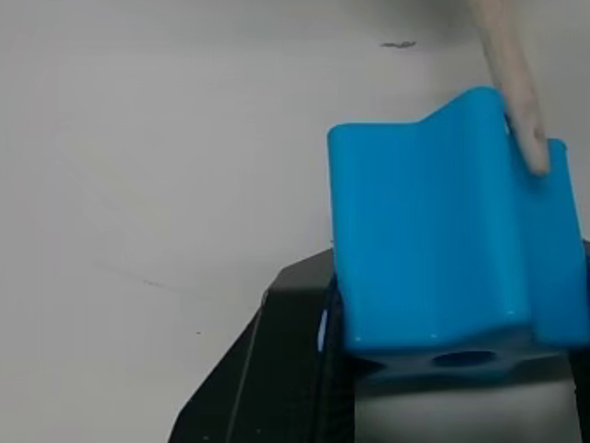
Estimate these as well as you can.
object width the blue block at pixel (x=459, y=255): 1.2 inches
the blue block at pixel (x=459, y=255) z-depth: 3.0 inches
